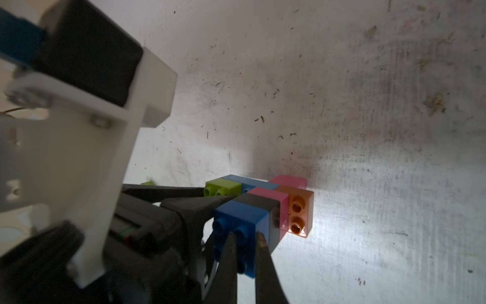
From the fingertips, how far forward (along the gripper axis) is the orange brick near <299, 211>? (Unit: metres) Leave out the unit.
0.04
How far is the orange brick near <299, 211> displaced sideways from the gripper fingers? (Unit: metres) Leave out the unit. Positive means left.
-0.04
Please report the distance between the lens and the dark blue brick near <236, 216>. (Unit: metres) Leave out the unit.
0.10
